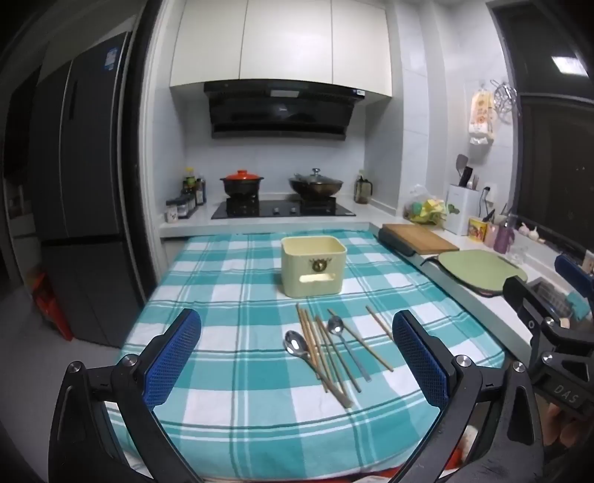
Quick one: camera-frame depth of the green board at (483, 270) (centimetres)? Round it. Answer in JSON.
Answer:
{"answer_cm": 57}
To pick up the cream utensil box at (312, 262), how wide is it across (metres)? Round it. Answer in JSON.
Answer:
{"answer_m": 0.16}
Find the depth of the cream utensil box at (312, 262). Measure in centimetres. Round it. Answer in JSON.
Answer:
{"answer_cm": 56}
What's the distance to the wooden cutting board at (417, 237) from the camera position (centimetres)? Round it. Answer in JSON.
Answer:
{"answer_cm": 84}
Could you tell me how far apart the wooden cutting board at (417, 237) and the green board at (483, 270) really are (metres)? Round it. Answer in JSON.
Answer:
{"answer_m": 0.32}
